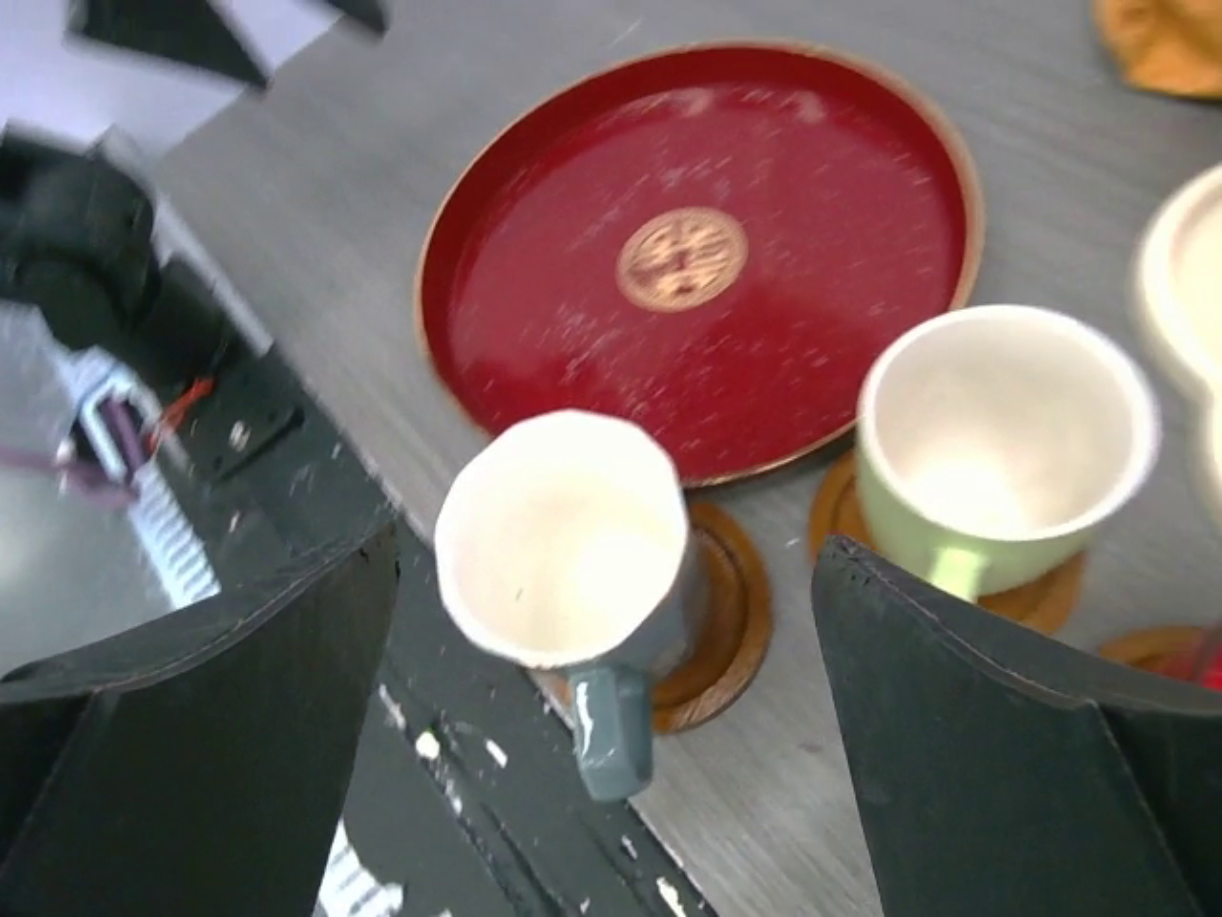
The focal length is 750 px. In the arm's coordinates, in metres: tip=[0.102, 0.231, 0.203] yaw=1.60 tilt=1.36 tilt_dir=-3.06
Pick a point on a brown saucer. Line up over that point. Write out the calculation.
Brown saucer: pixel (732, 648)
Spot straight below the gripper: (725, 698)
Gap right in the image ≈ 0.004 m
Gap up in the image ≈ 0.020 m
Image right, in the arm's axes = (cos(yaw), sin(yaw)) = (cos(1.60), sin(1.60)) = (-0.029, 1.000)
Image up, in the arm's axes = (-sin(yaw), cos(yaw)) = (-1.000, -0.029)
Move = gap right * image right + gap up * image up = 0.004 * (-0.029, 1.000) + 0.020 * (-1.000, -0.029) = (-0.020, 0.003) m
Goal = tip + move = (0.102, 0.231) + (-0.020, 0.003) = (0.082, 0.234) m
Length of the move = sqrt((-0.020)^2 + 0.003^2) = 0.02022 m
Lined up before moving (within 0.02 m)? 0.02022 >= 0.02, so no
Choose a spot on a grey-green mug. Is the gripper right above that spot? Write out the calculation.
Grey-green mug: pixel (569, 562)
Spot straight below the gripper: (725, 698)
Gap right in the image ≈ -0.044 m
Gap up in the image ≈ 0.037 m
Image right, in the arm's axes = (cos(yaw), sin(yaw)) = (cos(1.60), sin(1.60)) = (-0.029, 1.000)
Image up, in the arm's axes = (-sin(yaw), cos(yaw)) = (-1.000, -0.029)
Move = gap right * image right + gap up * image up = -0.044 * (-0.029, 1.000) + 0.037 * (-1.000, -0.029) = (-0.036, -0.045) m
Goal = tip + move = (0.102, 0.231) + (-0.036, -0.045) = (0.066, 0.186) m
Length of the move = sqrt((-0.036)^2 + (-0.045)^2) = 0.058 m
Lined up (within 0.02 m)? 0.058 >= 0.02, so no
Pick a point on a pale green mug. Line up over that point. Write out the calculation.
Pale green mug: pixel (1007, 425)
Spot straight below the gripper: (725, 698)
Gap right in the image ≈ 0.119 m
Gap up in the image ≈ 0.088 m
Image right, in the arm's axes = (cos(yaw), sin(yaw)) = (cos(1.60), sin(1.60)) = (-0.029, 1.000)
Image up, in the arm's axes = (-sin(yaw), cos(yaw)) = (-1.000, -0.029)
Move = gap right * image right + gap up * image up = 0.119 * (-0.029, 1.000) + 0.088 * (-1.000, -0.029) = (-0.091, 0.116) m
Goal = tip + move = (0.102, 0.231) + (-0.091, 0.116) = (0.011, 0.347) m
Length of the move = sqrt((-0.091)^2 + 0.116^2) = 0.147 m
Lined up before moving (within 0.02 m)? 0.147 >= 0.02, so no
